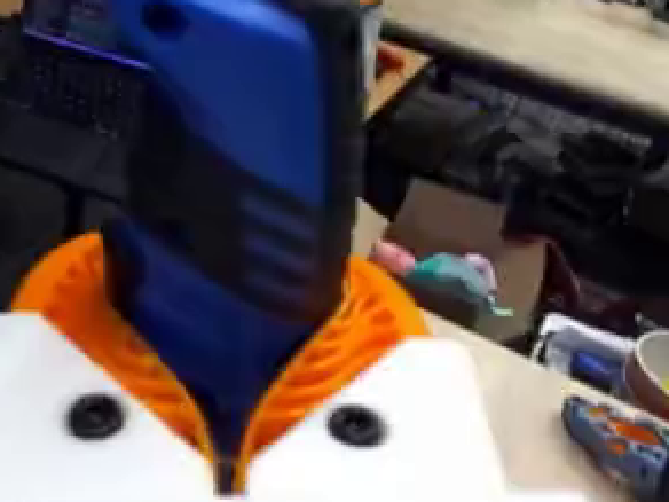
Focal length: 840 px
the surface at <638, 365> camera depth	0.937 m
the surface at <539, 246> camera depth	1.218 m
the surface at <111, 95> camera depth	1.098 m
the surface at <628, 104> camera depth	2.050 m
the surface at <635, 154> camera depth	2.763 m
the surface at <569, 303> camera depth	1.214 m
